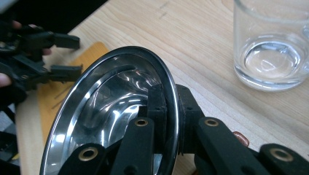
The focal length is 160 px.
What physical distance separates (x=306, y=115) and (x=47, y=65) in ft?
1.268

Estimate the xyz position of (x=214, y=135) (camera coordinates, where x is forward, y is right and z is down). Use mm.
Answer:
(60, 23, 18)

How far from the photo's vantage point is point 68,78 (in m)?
0.229

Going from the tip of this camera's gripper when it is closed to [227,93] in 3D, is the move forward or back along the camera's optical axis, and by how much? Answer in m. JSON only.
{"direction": "forward", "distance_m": 0.048}

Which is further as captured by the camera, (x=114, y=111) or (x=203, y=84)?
(x=203, y=84)

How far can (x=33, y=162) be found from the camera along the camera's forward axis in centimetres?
20.2

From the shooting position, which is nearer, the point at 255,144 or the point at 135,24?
the point at 255,144

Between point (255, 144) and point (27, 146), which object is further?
point (27, 146)

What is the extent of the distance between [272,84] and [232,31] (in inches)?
3.36

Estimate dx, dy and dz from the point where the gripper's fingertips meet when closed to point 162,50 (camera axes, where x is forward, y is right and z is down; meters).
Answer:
(0.109, 0.003, -0.058)

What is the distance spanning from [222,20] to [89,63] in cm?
20.5

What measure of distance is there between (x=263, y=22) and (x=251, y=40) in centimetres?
1.7

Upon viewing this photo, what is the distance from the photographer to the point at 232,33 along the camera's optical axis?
0.194m

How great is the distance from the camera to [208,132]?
62mm

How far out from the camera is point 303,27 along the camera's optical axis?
0.398ft

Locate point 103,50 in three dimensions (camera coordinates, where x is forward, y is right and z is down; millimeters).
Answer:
(256, -82, -60)

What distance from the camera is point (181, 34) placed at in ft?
0.732

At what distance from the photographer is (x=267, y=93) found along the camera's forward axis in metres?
0.148

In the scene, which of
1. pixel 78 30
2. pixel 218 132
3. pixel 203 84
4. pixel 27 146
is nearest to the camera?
pixel 218 132

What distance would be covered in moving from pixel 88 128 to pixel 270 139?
0.525 ft

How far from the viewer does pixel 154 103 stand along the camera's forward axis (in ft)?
0.260

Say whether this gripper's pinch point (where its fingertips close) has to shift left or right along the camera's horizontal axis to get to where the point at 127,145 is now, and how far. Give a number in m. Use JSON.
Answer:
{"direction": "left", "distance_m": 0.018}

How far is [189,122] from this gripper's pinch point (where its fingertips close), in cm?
4.0

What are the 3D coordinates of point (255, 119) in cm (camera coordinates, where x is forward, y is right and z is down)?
(14.1, 9.1, 2.8)

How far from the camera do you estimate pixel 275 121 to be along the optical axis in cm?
13.5

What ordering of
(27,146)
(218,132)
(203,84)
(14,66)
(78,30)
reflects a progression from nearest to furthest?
(218,132) → (203,84) → (14,66) → (27,146) → (78,30)

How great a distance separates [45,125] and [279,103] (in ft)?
0.910
